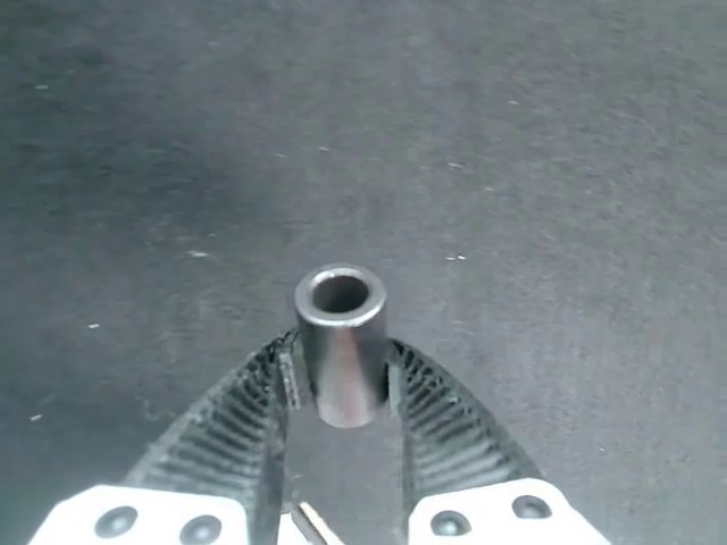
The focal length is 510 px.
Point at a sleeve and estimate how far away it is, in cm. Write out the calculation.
Location: (341, 329)
Edges: (303, 347), (386, 343)
Span in pixels = √((386 − 303)² + (347 − 343)²) = 83 px
Actual span ≈ 1.8 cm
Distance from the camera = focal length × actual span ÷ span in pixels = 510 × 1.8 ÷ 83 = 11.1 cm
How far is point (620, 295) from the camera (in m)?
0.203
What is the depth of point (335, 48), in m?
0.175
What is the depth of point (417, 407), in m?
0.102
